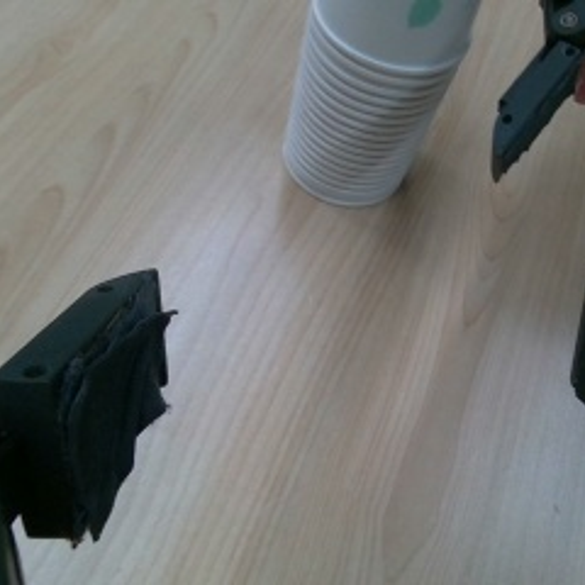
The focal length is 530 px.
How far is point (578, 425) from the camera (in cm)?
25.9
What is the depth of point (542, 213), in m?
0.321
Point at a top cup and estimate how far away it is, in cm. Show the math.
Pixel: (405, 35)
Opposite edges: (335, 37), (469, 37)
Size in the image = 469 − 335 = 134 px
Physical size ≈ 5.4 cm
Distance = focal length × physical size / size in the image = 530 × 5.4 / 134 = 21.4 cm
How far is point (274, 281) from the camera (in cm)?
26.8
